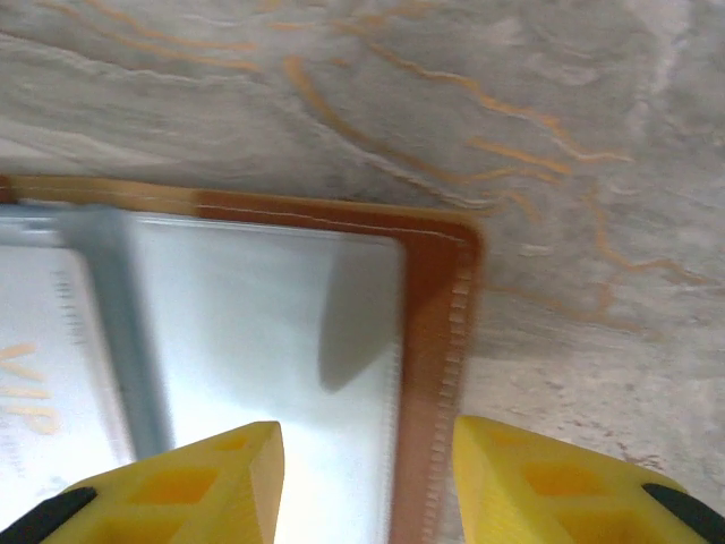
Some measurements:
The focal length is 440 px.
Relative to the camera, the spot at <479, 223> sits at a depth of 97 millimetres.
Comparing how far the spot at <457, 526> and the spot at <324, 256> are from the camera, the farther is the spot at <457, 526>.
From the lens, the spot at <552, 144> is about 90 millimetres away.
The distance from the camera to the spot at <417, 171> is 94 millimetres.
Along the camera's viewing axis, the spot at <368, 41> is 84 millimetres out.
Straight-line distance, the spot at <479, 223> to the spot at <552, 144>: 22 millimetres.
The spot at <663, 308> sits 103 millimetres from the camera.
